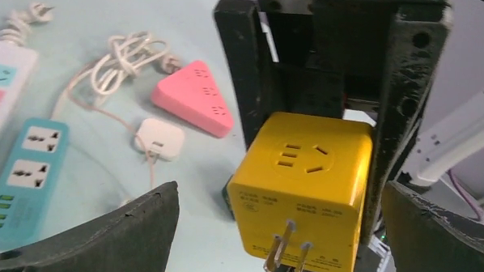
Turning the camera which way, left or right, would fail to move the blue strip toward the centre of the frame? -> right
Suppose a sound pulse were emitted from the camera. Which would it hit sooner, the blue strip or the cube near [305, 189]? -> the cube
To move the view from the cube near [305, 189] over to the blue strip, should the frame pan right or left? -> left
